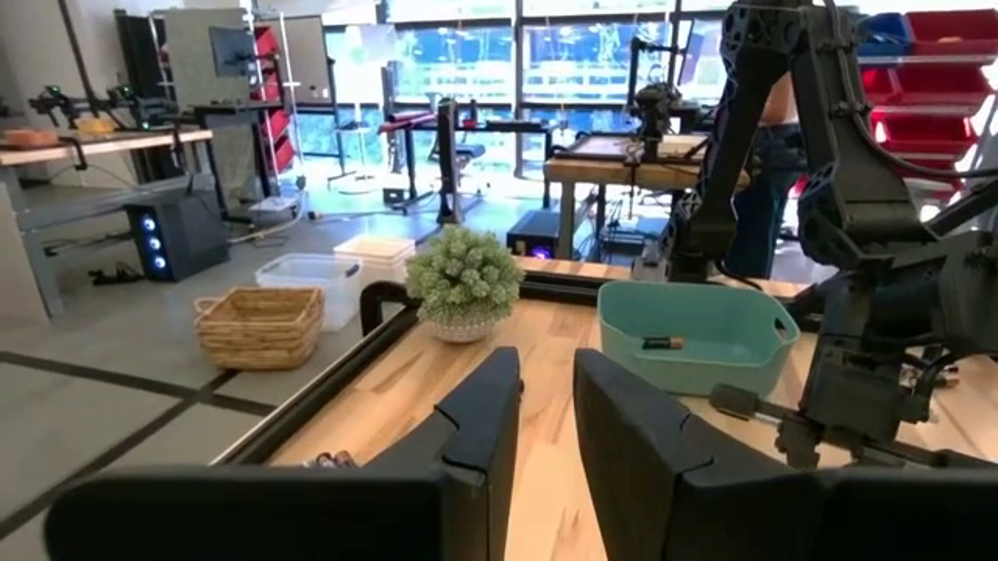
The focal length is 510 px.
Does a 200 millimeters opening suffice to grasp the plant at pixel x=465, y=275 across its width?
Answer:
Yes
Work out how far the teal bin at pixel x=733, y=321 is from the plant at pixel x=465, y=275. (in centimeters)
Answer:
34 centimeters
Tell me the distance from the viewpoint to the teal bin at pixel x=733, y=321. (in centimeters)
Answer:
63 centimeters
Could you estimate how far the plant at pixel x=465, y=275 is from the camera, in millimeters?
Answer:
595 millimeters
